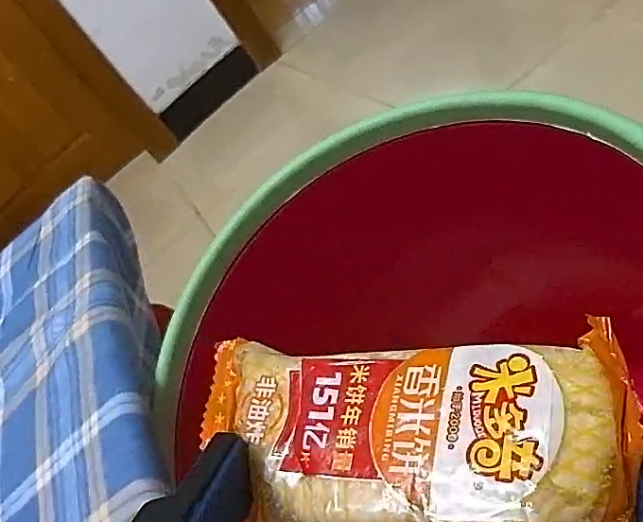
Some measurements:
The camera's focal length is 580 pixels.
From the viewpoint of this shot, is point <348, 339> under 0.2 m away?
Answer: No
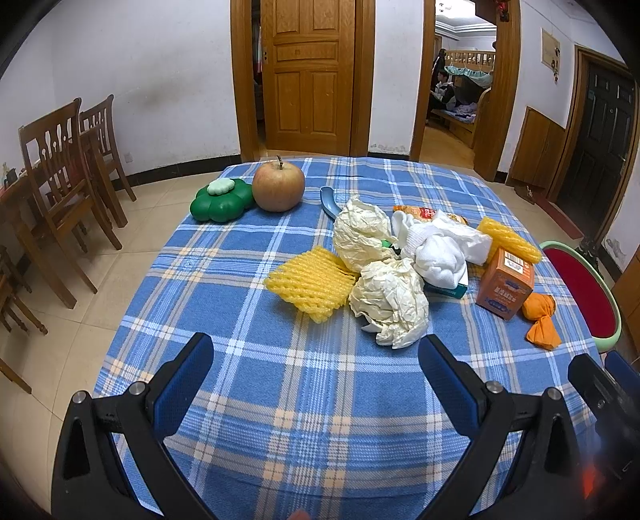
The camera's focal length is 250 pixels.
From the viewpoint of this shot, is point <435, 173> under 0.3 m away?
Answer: No
